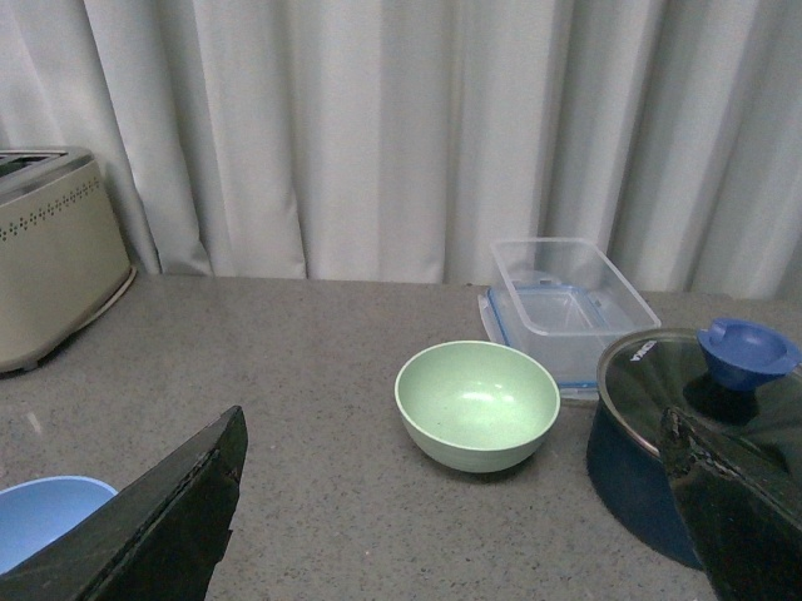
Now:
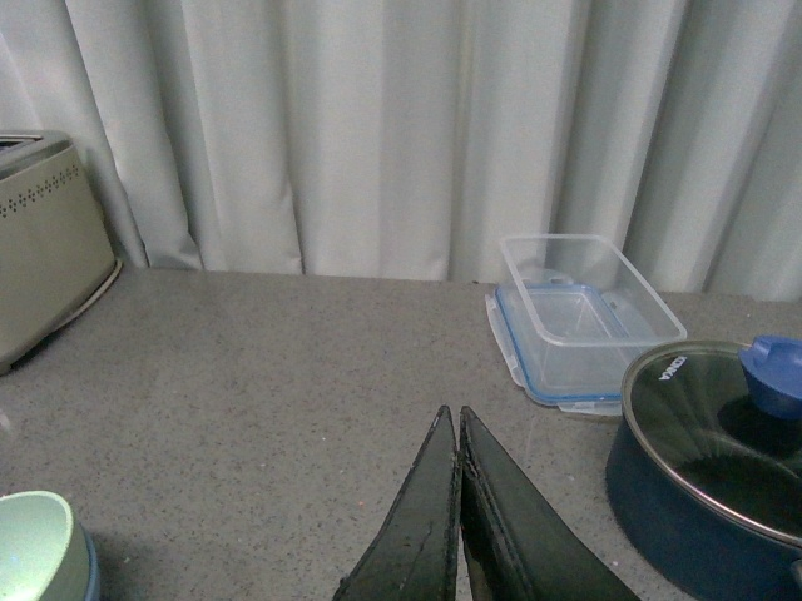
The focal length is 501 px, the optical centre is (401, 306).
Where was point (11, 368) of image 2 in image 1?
[38, 365]
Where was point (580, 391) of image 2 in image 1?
[565, 379]
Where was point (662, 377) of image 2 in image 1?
[633, 358]
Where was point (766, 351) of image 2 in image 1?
[722, 331]
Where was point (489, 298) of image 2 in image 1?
[481, 298]
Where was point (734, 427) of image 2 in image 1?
[698, 402]
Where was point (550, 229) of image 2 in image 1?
[538, 234]
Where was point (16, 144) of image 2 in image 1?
[43, 159]
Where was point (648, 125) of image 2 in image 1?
[626, 136]
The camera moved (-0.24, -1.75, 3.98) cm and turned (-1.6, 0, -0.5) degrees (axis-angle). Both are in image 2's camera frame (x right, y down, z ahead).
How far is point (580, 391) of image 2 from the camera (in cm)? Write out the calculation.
Same point in image 1: (565, 379)
Lens distortion: small
With the camera's turn undone = (565, 379) rotated by (1.6, 0, 0.5) degrees = (564, 366)
Disparity in y = 366 - 391 = -25 px
Pixels from centre = 366 - 306 = 60 px
Depth = (focal length * move down - pixels from centre * move ahead) / disparity = (501 * (-1.75) - 60 * 3.98) / (-25) = (-876.75 - 238.8) / (-25) = -1115.55 / (-25) = 44.6 cm
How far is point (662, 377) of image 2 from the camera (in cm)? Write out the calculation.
Same point in image 1: (633, 358)
Lens distortion: small
With the camera's turn undone = (633, 358) rotated by (1.6, 0, 0.5) degrees = (632, 346)
Disparity in y = 346 - 377 = -31 px
Pixels from centre = 346 - 306 = 40 px
Depth = (focal length * move down - pixels from centre * move ahead) / disparity = (501 * (-1.75) - 40 * 3.98) / (-31) = (-876.75 - 159.2) / (-31) = -1035.95 / (-31) = 33.4 cm
